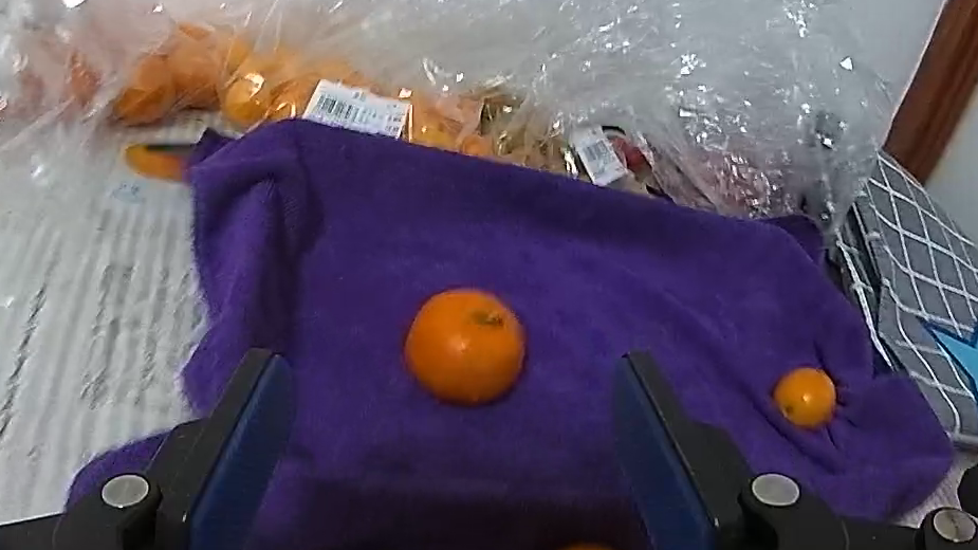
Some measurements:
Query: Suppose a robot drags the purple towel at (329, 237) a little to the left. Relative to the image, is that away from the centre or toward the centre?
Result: Away from the centre.
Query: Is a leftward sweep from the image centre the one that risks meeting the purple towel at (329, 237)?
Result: Yes.
